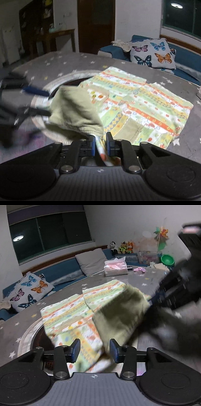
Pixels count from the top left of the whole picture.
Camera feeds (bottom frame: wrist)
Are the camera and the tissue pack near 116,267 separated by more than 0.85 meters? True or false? False.
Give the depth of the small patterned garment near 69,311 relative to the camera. 0.36 meters.
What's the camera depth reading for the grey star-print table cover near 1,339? 0.29 meters.
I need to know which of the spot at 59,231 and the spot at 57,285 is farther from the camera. The spot at 59,231.
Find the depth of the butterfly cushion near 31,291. 1.27 meters.
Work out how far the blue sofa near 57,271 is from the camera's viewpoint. 1.75 meters.
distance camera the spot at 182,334 0.19 meters.
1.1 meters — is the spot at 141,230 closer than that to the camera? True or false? False.
